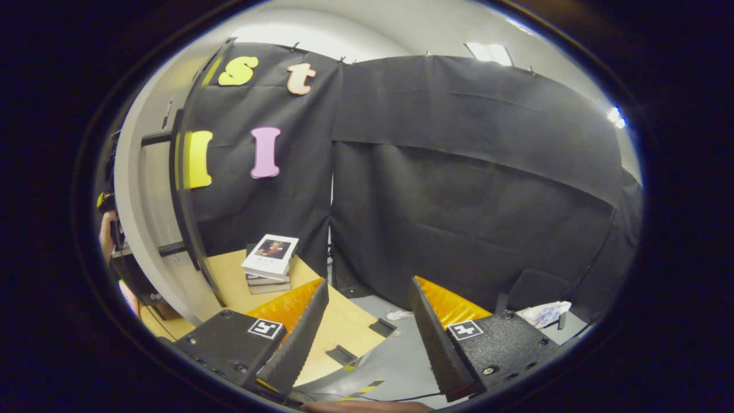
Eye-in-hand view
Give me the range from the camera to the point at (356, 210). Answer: 1.246 meters, roughly.
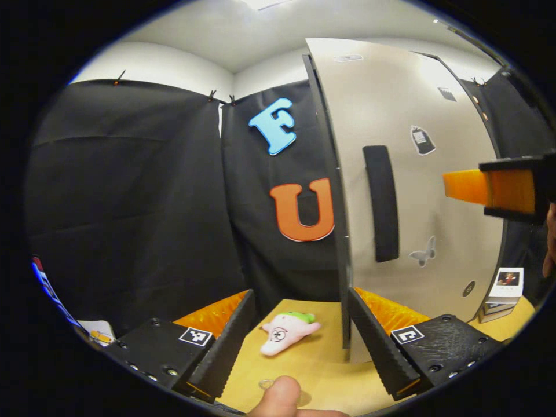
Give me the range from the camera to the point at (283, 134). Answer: 0.918 meters, roughly.
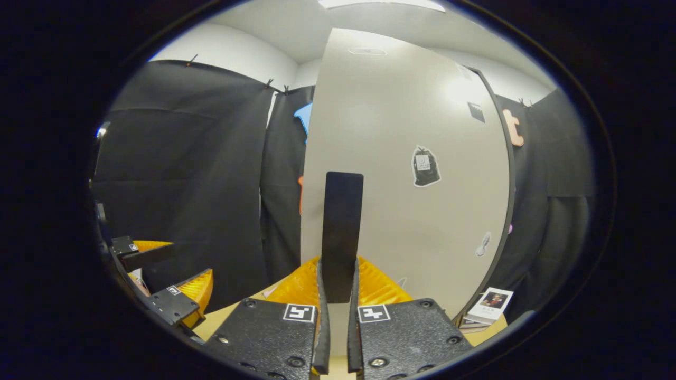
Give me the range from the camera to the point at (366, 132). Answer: 0.153 meters, roughly.
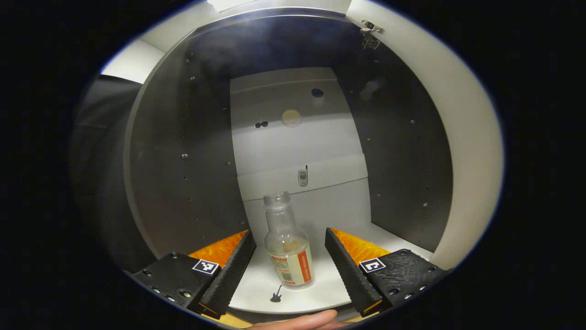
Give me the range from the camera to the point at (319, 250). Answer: 0.308 meters, roughly.
